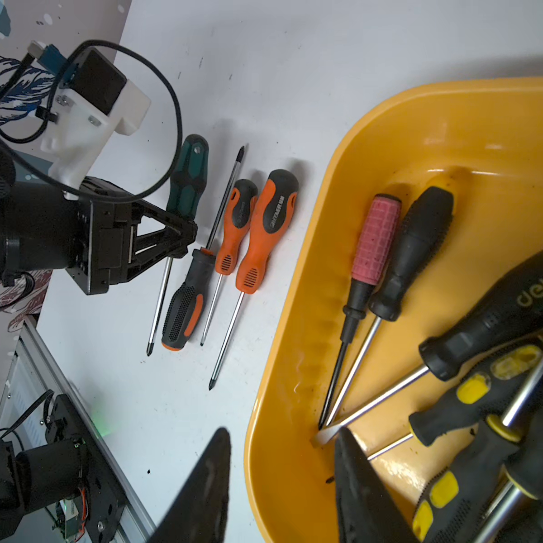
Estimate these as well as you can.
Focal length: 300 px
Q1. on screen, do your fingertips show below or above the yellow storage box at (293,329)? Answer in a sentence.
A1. In the image, the fingertips are below the yellow storage box at (293,329).

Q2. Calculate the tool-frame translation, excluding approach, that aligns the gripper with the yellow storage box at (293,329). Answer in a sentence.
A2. The in-plane displacement from the gripper axis to the yellow storage box at (293,329) amounts to 0.9 cm to the right and 2.3 cm down.

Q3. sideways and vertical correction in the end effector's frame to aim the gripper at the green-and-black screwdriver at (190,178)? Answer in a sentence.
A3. You'd move 7.9 cm to the left and 3.4 cm up.

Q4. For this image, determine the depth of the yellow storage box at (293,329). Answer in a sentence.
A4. That's 18.1 cm.

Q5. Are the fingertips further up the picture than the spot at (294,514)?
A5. Yes.

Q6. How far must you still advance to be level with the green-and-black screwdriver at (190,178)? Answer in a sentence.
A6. I'd say 21.2 cm.

